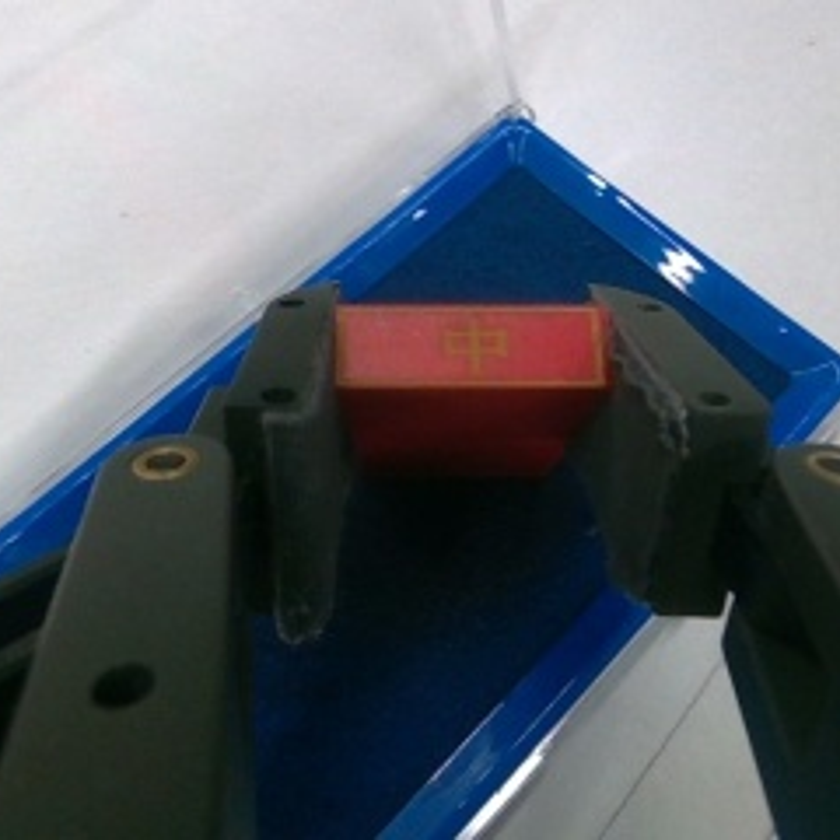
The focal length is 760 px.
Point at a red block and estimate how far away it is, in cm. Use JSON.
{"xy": [474, 383], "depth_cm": 8.1}
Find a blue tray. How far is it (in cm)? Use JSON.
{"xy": [411, 708], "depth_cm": 11.3}
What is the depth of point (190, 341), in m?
0.154
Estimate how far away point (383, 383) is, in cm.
8.1
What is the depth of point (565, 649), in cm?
11.6
